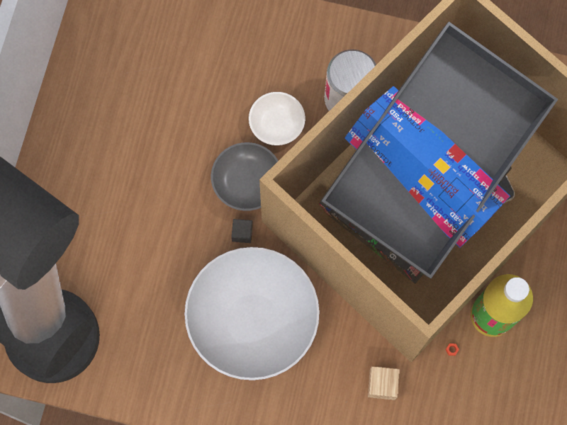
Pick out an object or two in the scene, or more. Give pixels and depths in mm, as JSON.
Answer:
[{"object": "bin", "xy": [469, 117], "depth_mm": 1627}]

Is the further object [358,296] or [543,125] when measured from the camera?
[543,125]

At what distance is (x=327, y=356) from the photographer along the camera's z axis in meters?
1.754

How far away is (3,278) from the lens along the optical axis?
1.298 metres

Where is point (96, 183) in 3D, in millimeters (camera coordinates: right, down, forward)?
(-280, -43, 1819)

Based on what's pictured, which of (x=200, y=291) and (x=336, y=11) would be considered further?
(x=336, y=11)

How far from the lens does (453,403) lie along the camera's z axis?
5.698 ft

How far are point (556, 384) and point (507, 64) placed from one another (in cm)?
47.9

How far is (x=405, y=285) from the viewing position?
5.832ft

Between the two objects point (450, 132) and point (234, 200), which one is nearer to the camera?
point (450, 132)

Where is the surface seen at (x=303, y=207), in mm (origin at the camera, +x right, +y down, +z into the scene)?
(30, -8, 1808)

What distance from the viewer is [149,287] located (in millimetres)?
1779

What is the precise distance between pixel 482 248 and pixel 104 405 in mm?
593

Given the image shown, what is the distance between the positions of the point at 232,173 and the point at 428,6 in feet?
3.252

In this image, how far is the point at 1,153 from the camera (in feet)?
5.709

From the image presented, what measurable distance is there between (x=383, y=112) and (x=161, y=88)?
1.382 ft

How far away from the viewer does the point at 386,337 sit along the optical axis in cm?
174.9

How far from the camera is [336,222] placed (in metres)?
1.802
